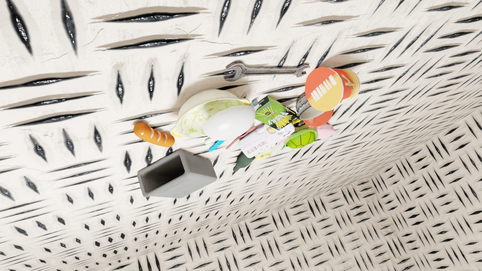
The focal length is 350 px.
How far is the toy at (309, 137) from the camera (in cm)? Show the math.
Edges: (284, 144), (332, 126)
True size across the line of sight ≈ 20.0 cm
Apparent size = √((332 − 284)² + (144 − 126)²) = 51 px
Distance from the camera = focal length × true size ÷ apparent size = 350 × 20.0 ÷ 51 = 137.3 cm
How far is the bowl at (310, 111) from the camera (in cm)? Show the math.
Edges: (298, 97), (318, 116)
True size across the line of sight ≈ 8.7 cm
Apparent size = √((318 − 298)² + (116 − 97)²) = 28 px
Distance from the camera = focal length × true size ÷ apparent size = 350 × 8.7 ÷ 28 = 108.7 cm
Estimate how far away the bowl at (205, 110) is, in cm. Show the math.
Edges: (171, 135), (231, 92)
True size across the line of sight ≈ 19.1 cm
Apparent size = √((231 − 171)² + (135 − 92)²) = 74 px
Distance from the camera = focal length × true size ÷ apparent size = 350 × 19.1 ÷ 74 = 90.3 cm
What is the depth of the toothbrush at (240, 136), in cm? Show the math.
Edges: (225, 148), (255, 126)
True size across the line of sight ≈ 12.9 cm
Apparent size = √((255 − 225)² + (148 − 126)²) = 37 px
Distance from the camera = focal length × true size ÷ apparent size = 350 × 12.9 ÷ 37 = 122.0 cm
